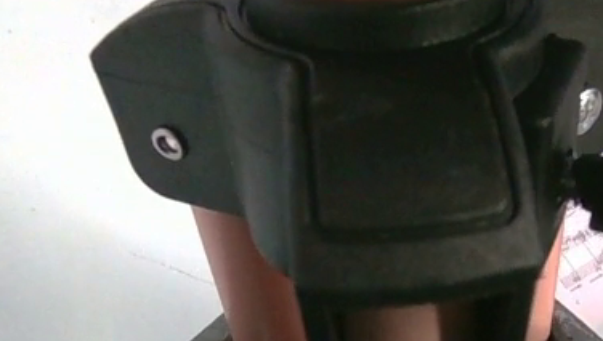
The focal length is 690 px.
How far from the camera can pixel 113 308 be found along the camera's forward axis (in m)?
0.453

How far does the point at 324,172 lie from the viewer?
69mm

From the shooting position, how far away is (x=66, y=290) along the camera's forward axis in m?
0.458

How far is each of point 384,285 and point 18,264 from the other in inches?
17.41

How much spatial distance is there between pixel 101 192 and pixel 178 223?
0.181ft

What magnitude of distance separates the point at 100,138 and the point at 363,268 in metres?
0.457

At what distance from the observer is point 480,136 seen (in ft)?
0.220

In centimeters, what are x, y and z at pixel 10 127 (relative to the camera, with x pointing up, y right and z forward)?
(2.8, -19.3, 50.4)

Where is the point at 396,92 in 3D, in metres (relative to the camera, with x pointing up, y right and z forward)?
(0.008, 0.010, 0.072)

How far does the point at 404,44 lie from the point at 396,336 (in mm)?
33

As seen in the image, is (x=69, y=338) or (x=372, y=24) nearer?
(x=372, y=24)

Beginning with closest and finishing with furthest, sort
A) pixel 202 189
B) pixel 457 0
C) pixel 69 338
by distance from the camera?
pixel 457 0, pixel 202 189, pixel 69 338

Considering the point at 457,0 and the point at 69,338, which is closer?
the point at 457,0

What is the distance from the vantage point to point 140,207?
0.480 meters

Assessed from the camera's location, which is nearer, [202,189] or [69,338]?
[202,189]

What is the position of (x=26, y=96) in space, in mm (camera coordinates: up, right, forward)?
(49, -185, 513)

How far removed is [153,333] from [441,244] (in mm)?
406

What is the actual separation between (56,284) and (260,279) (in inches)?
15.51

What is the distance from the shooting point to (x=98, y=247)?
0.469 meters

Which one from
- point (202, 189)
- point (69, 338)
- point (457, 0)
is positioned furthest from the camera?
point (69, 338)

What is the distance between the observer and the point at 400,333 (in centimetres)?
7.8

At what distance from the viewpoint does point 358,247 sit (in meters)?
0.066

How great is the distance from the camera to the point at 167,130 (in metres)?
0.093
